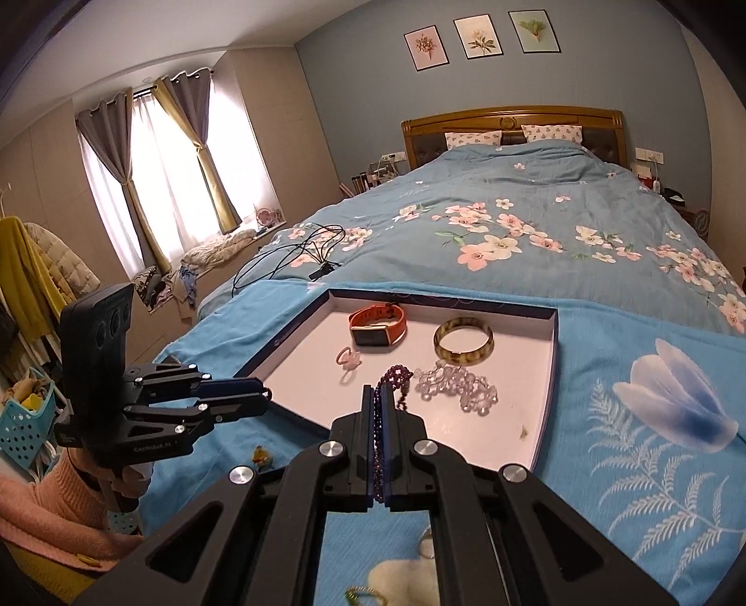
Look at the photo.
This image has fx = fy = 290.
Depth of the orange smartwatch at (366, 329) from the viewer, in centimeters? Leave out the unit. 30.7
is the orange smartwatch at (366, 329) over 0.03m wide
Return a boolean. True
